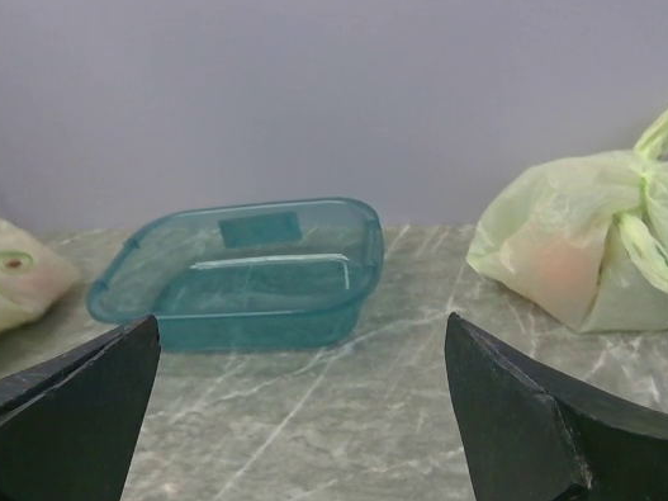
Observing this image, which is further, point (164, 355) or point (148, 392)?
point (164, 355)

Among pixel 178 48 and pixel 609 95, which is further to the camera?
pixel 178 48

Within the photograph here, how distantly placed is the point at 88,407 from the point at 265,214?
639mm

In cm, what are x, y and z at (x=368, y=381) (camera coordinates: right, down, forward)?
(3.7, 14.2, 53.9)

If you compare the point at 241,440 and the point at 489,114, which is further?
the point at 489,114

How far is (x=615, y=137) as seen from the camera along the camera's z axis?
25.69 inches

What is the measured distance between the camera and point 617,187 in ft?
1.752

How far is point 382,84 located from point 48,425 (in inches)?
26.00

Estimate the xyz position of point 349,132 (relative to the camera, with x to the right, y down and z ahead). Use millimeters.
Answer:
(21, -171, 732)

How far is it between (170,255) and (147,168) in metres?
0.190

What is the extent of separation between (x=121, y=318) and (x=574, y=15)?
63.3cm

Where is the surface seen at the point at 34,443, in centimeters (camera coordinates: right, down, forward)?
(-5.2, 3.3, 8.3)

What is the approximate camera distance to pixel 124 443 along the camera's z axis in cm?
12.1

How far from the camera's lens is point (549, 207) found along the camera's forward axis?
1.743 ft

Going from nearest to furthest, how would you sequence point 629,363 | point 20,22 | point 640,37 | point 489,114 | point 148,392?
1. point 148,392
2. point 629,363
3. point 640,37
4. point 489,114
5. point 20,22

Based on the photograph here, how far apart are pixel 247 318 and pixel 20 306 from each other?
36.6cm

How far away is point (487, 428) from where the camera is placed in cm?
11.1

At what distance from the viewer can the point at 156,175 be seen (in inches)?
33.63

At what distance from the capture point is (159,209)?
0.894 metres

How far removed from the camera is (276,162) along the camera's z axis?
78.6 cm

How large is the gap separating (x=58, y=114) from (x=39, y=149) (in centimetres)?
9.4

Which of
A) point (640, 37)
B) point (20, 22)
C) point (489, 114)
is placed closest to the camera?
point (640, 37)

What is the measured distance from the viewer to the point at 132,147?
32.83 inches
